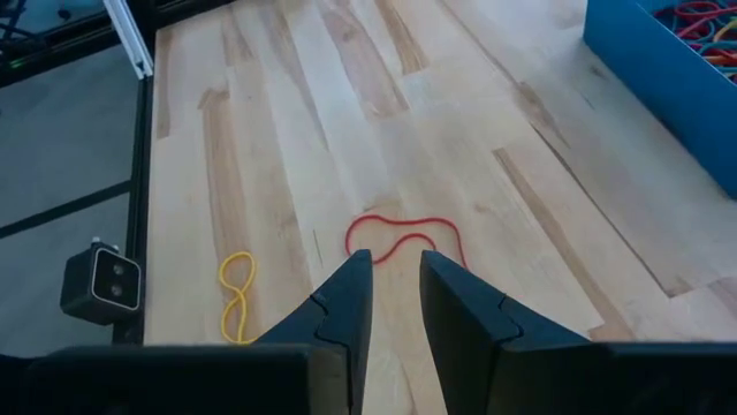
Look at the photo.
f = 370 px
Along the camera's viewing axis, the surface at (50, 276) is 137.8 cm out.
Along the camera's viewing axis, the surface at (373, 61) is 41.6 cm out.
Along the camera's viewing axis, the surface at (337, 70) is 41.8 cm out.
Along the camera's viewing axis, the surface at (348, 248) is 30.0 cm out.
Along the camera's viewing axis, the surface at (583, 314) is 24.3 cm out.
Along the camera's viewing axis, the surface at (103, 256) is 28.2 cm out.
